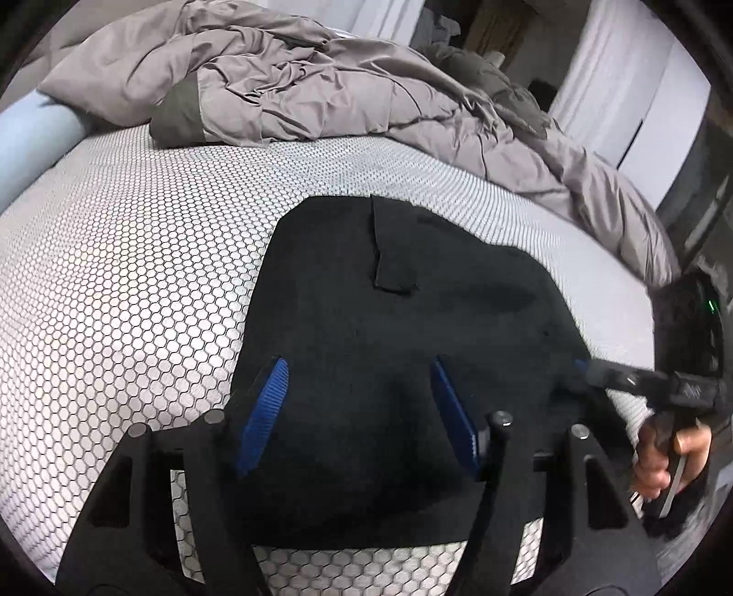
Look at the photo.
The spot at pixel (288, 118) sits 43 cm from the camera.
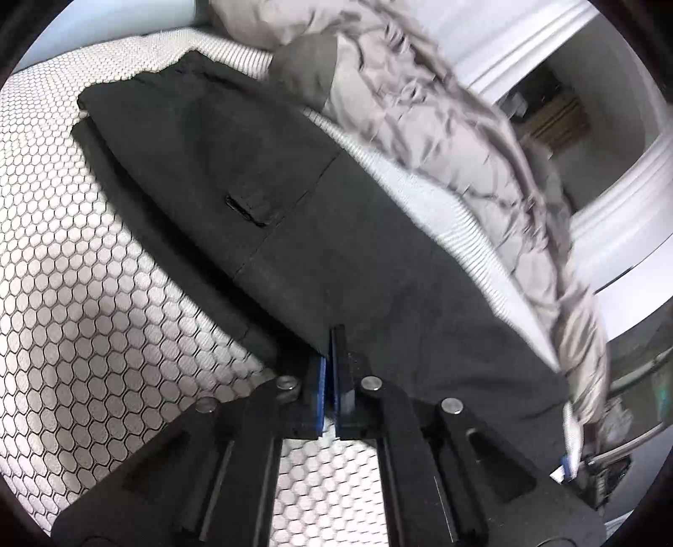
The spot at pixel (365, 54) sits 34 cm from the camera.
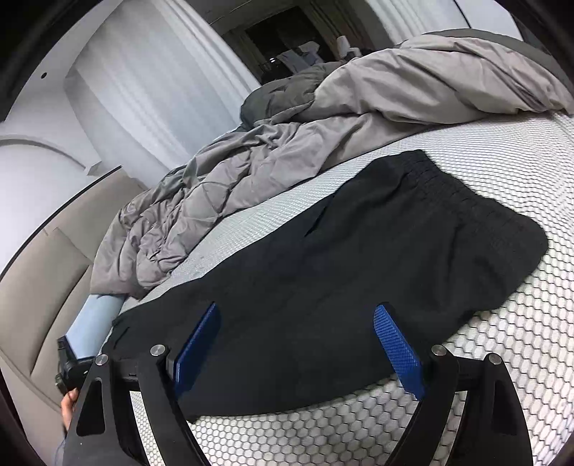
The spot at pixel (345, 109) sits 43 cm from the camera.
